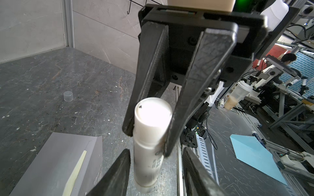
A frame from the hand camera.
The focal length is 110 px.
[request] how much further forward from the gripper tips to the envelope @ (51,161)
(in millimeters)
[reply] Close to 101 millimeters.
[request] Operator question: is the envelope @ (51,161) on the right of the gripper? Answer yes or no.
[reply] no
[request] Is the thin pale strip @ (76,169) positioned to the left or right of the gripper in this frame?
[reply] Should be left.
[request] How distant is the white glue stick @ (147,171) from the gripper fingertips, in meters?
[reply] 0.014 meters in a straight line.
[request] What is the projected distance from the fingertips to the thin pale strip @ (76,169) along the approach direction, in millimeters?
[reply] 96 millimeters.
